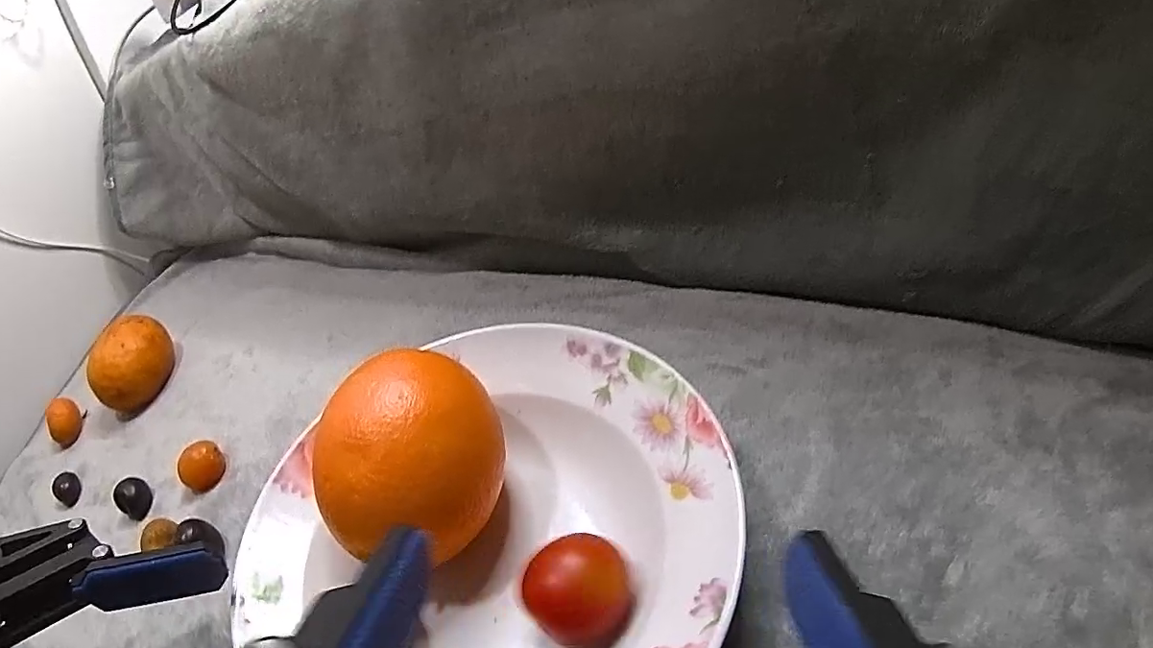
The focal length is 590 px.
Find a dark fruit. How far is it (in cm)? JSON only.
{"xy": [131, 493], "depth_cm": 24.9}
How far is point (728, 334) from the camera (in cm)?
24.4
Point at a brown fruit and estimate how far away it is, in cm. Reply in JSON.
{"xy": [201, 467], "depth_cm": 24.9}
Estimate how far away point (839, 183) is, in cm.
20.3
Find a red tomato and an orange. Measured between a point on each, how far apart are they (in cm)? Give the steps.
Red tomato: at (574, 580), depth ≈ 15.4 cm
Orange: at (408, 445), depth ≈ 16.3 cm
Offset across the image ≈ 6.0 cm
Depth offset = 16.3 − 15.4 = 0.9 cm
Straight-line distance = √(offset across the image² + depth offset²) = √(6.0² + 0.9²) = 6.1 cm
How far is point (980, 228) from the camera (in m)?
0.185
